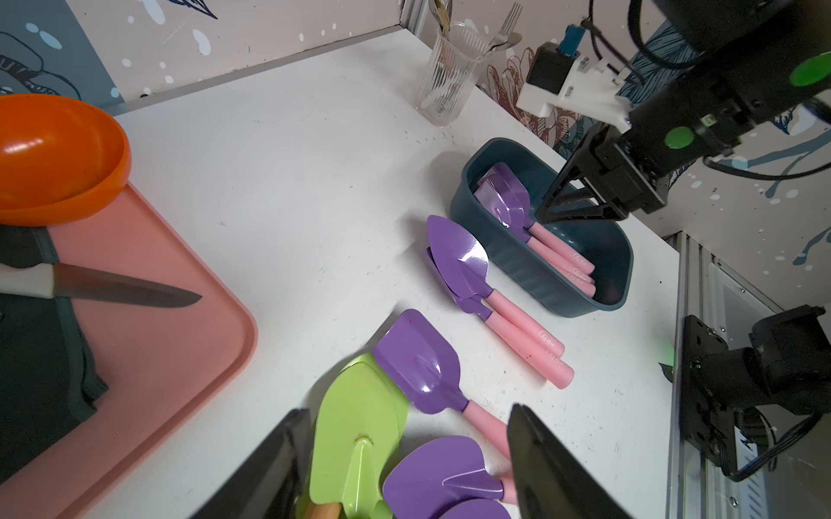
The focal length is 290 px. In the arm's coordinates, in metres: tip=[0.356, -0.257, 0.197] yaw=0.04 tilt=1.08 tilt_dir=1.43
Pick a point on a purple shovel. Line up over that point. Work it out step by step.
Purple shovel: at (417, 355)
Where the gripper would land: (346, 441)
Offset right in the picture ≈ 0.057 m
Offset up in the picture ≈ 0.065 m
Picture right, in the arm's axes = (cos(yaw), sin(yaw)) = (cos(0.04), sin(0.04)) = (0.999, 0.040)
Picture up, in the arm's axes = (-sin(yaw), cos(yaw)) = (-0.040, 0.999)
Move = offset right × picture right + offset up × picture up = 0.057 × (0.999, 0.040) + 0.065 × (-0.040, 0.999) = (0.054, 0.067) m
New position = tip + move = (0.356, -0.257) + (0.054, 0.067) = (0.410, -0.190) m
Length of the move = √(0.054² + 0.067²) = 0.086 m
Already lined up (within 0.02 m)? 0.086 ≥ 0.02, so no
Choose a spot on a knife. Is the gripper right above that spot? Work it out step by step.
Knife: at (117, 293)
Where the gripper would land: (346, 441)
Offset right in the picture ≈ -0.194 m
Offset up in the picture ≈ 0.096 m
Picture right, in the arm's axes = (cos(yaw), sin(yaw)) = (cos(0.04), sin(0.04)) = (0.999, 0.040)
Picture up, in the arm's axes = (-sin(yaw), cos(yaw)) = (-0.040, 0.999)
Move = offset right × picture right + offset up × picture up = -0.194 × (0.999, 0.040) + 0.096 × (-0.040, 0.999) = (-0.198, 0.088) m
New position = tip + move = (0.356, -0.257) + (-0.198, 0.088) = (0.158, -0.169) m
Length of the move = √((-0.198)² + 0.088²) = 0.217 m
Lined up (within 0.02 m)? 0.217 ≥ 0.02, so no
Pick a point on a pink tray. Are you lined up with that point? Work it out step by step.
Pink tray: at (169, 354)
Where the gripper would land: (346, 441)
Offset right in the picture ≈ -0.144 m
Offset up in the picture ≈ 0.056 m
Picture right, in the arm's axes = (cos(yaw), sin(yaw)) = (cos(0.04), sin(0.04)) = (0.999, 0.040)
Picture up, in the arm's axes = (-sin(yaw), cos(yaw)) = (-0.040, 0.999)
Move = offset right × picture right + offset up × picture up = -0.144 × (0.999, 0.040) + 0.056 × (-0.040, 0.999) = (-0.146, 0.050) m
New position = tip + move = (0.356, -0.257) + (-0.146, 0.050) = (0.210, -0.207) m
Length of the move = √((-0.146)² + 0.050²) = 0.154 m
Lined up (within 0.02 m)? 0.154 ≥ 0.02, so no
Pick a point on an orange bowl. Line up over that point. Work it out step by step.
Orange bowl: at (65, 146)
Where the gripper would land: (346, 441)
Offset right in the picture ≈ -0.264 m
Offset up in the picture ≈ 0.200 m
Picture right, in the arm's axes = (cos(yaw), sin(yaw)) = (cos(0.04), sin(0.04)) = (0.999, 0.040)
Picture up, in the arm's axes = (-sin(yaw), cos(yaw)) = (-0.040, 0.999)
Move = offset right × picture right + offset up × picture up = -0.264 × (0.999, 0.040) + 0.200 × (-0.040, 0.999) = (-0.272, 0.189) m
New position = tip + move = (0.356, -0.257) + (-0.272, 0.189) = (0.084, -0.068) m
Length of the move = √((-0.272)² + 0.189²) = 0.331 m
Already lined up (within 0.02 m)? 0.331 ≥ 0.02, so no
